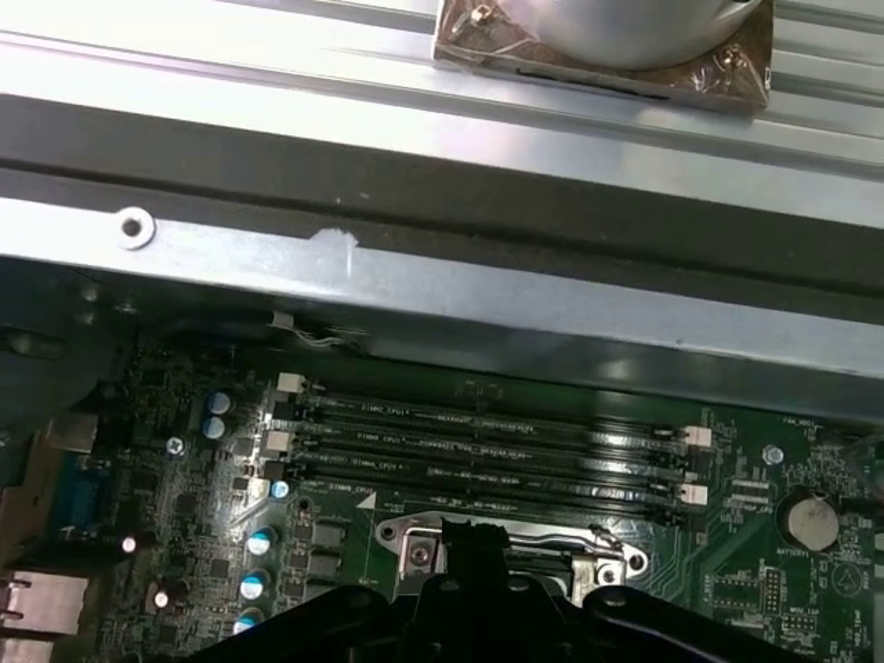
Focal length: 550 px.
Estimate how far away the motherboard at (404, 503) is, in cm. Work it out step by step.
True span ≈ 30.3 cm
Endpoints: (55, 503), (862, 503)
Span in the image = 862 - 55 = 807 px
Depth = focal length × true span / span in the image = 550 × 30.3 / 807 = 20.7 cm
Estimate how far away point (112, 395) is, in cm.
20.1
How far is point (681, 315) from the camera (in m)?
0.065
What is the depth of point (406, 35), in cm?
25.3
